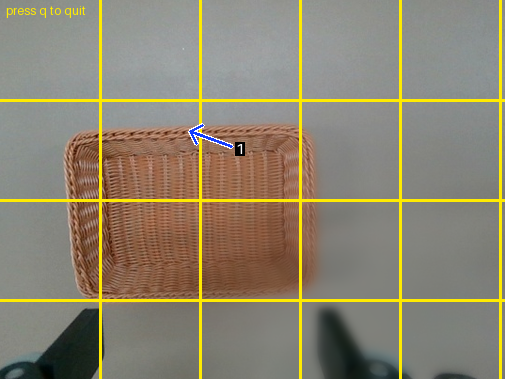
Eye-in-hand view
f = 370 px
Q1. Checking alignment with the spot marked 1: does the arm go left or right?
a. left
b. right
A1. a

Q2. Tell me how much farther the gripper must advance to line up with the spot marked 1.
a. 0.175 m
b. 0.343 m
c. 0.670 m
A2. b

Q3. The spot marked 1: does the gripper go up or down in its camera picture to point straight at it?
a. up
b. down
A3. a

